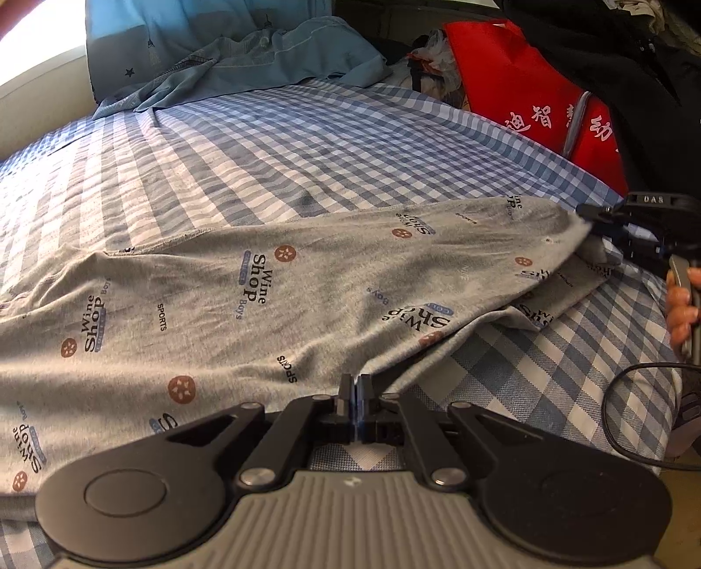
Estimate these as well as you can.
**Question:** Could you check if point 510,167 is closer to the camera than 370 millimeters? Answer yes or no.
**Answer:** no

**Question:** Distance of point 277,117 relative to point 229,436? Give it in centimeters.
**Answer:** approx. 60.1 centimeters

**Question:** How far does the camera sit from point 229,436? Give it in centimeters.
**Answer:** approx. 7.3 centimeters

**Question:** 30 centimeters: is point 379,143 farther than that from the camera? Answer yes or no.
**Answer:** yes

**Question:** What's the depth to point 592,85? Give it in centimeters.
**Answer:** approx. 31.1 centimeters

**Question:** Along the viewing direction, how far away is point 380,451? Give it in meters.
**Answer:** approx. 0.160 meters

